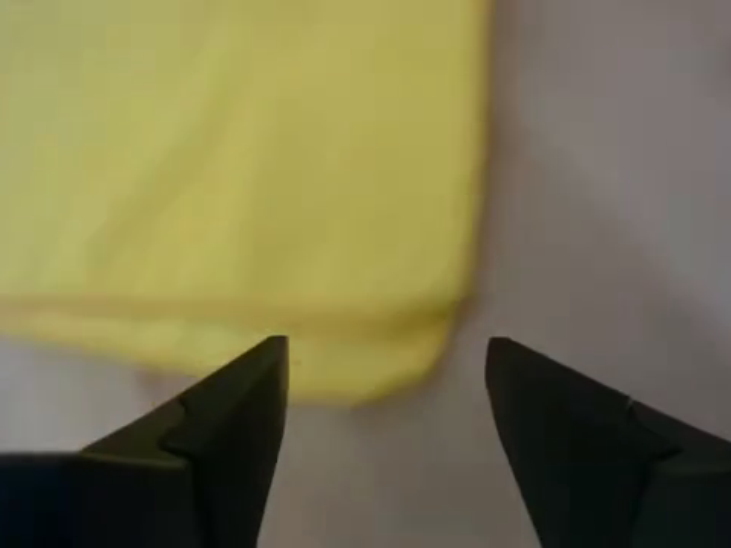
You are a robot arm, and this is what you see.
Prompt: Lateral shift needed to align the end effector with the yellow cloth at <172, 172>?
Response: Left 7.7 centimetres.

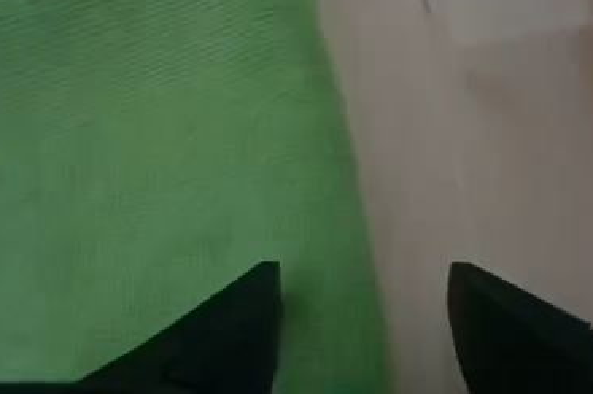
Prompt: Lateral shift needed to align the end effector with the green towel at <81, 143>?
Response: Left 8.5 centimetres.

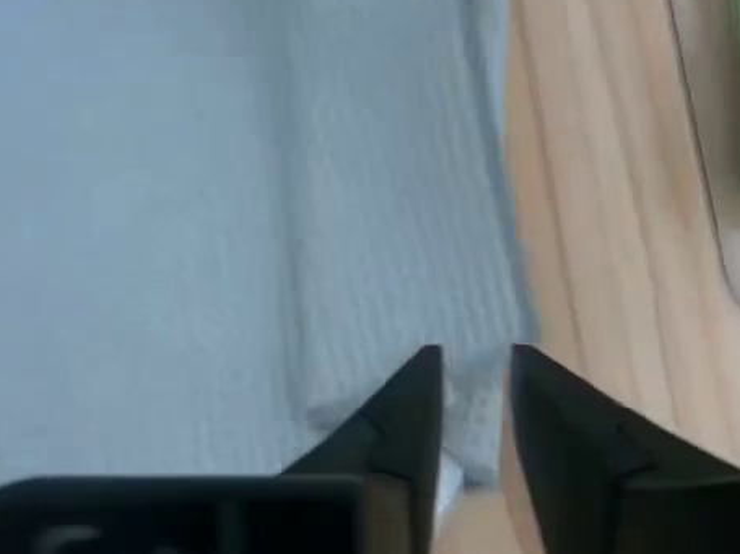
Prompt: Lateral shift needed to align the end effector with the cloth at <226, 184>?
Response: Left 9.8 centimetres.

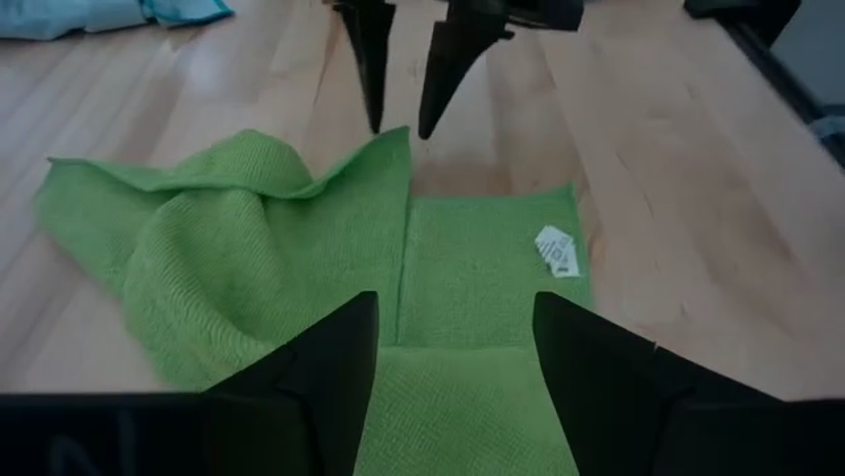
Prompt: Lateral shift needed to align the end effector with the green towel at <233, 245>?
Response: Left 11.5 centimetres.

